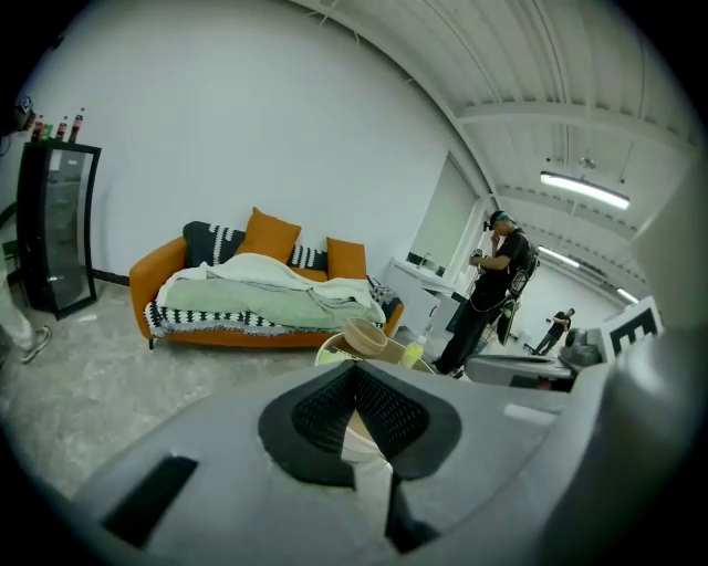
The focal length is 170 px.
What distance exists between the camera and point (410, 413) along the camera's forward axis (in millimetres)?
60

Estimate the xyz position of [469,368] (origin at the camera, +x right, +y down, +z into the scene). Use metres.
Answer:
(0.109, 0.085, 0.128)

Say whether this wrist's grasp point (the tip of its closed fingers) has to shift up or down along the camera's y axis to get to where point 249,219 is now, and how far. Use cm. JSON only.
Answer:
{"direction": "up", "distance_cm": 49.6}

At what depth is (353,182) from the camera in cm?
136.9

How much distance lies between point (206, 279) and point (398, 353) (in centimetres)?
114.6

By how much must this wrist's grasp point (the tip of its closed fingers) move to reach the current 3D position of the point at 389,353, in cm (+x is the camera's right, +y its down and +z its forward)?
(17.5, 32.9, 69.3)

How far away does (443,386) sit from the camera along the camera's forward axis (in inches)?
2.63

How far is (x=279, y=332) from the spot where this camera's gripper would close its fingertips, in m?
0.852

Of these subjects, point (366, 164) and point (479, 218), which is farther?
point (479, 218)

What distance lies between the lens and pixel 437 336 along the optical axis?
2.288 meters

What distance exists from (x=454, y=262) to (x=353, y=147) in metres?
2.889

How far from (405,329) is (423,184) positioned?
1850mm

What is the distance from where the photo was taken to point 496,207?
9.694 ft

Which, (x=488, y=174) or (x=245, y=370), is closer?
(x=245, y=370)

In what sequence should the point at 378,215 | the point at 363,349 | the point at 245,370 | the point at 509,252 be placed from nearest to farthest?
the point at 363,349
the point at 245,370
the point at 509,252
the point at 378,215

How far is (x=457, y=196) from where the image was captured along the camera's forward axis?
2.435 meters

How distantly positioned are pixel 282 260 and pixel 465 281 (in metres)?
4.000

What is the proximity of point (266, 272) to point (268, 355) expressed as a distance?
549 millimetres

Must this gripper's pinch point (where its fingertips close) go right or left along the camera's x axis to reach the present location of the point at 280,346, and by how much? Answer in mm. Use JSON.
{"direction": "left", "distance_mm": 442}

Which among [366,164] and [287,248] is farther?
[366,164]

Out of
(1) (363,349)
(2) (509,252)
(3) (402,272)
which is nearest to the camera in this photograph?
(1) (363,349)

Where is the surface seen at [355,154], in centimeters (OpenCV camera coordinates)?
(1.3, -109.3, 126.5)

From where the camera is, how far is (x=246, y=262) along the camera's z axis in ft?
3.051

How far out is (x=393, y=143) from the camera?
1371 mm

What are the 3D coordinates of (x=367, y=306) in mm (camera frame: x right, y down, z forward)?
(103, 212, 1245)

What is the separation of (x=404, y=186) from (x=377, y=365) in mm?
1947

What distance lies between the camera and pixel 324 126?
105.1cm
